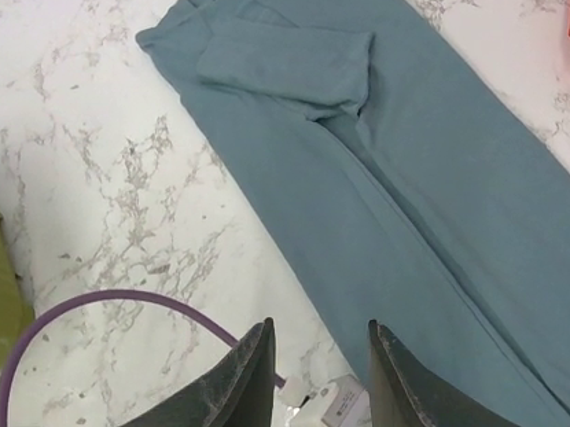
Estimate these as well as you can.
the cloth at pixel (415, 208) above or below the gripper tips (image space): Above.
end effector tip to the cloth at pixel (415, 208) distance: 36 centimeters.
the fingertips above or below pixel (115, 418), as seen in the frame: Above.
